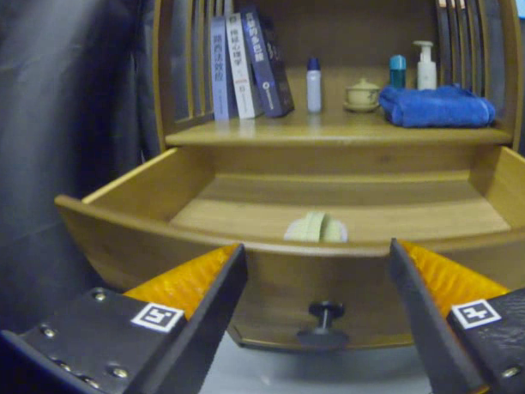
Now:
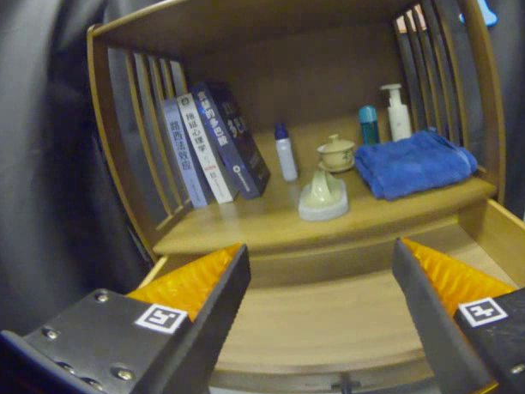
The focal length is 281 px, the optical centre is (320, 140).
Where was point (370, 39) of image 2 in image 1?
[410, 3]
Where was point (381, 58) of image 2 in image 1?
[418, 23]
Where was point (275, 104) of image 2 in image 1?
[313, 44]
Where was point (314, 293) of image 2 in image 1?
[313, 210]
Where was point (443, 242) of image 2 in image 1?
[449, 188]
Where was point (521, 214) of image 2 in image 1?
hidden
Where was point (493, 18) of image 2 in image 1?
out of view
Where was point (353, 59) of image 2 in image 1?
[392, 17]
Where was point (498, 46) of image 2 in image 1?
out of view
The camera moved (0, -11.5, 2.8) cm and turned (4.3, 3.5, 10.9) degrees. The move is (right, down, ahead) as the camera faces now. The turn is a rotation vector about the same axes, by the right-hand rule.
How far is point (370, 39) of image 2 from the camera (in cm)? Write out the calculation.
Same point in image 1: (410, 3)
Lens distortion: too large to triangulate
Depth: about 63.6 cm
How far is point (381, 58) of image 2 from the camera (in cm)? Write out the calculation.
Same point in image 1: (418, 23)
Lens distortion: too large to triangulate
Depth: about 64.7 cm
